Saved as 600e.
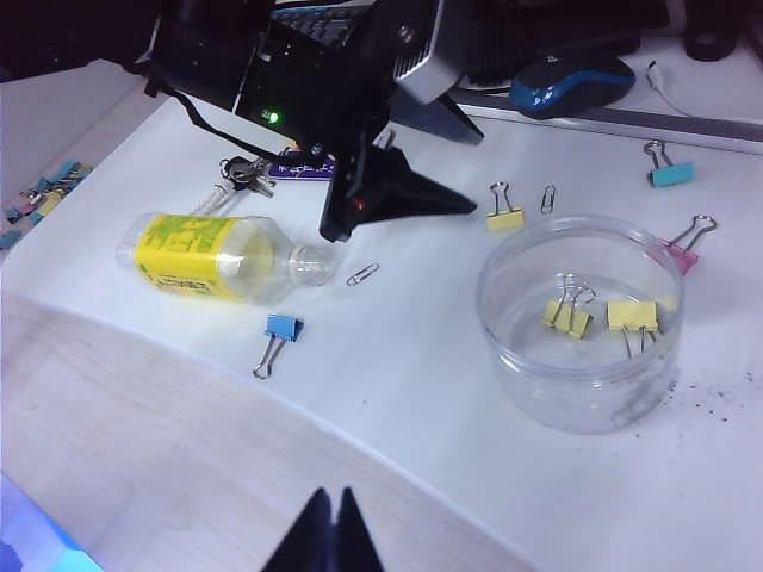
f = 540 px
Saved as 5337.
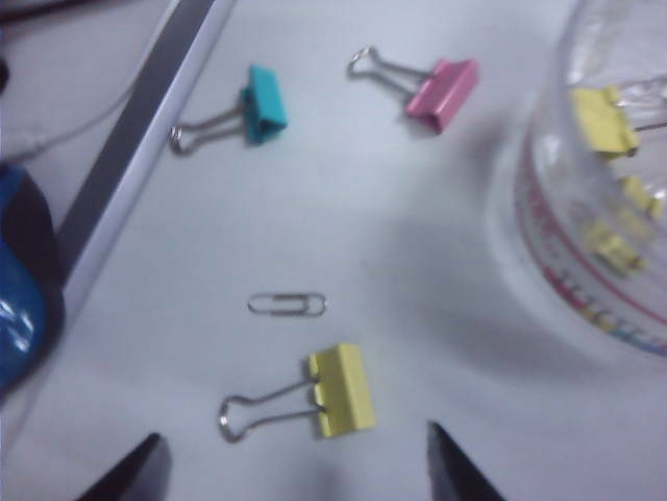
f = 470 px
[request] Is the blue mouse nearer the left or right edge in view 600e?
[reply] Right
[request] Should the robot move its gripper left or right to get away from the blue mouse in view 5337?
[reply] Right
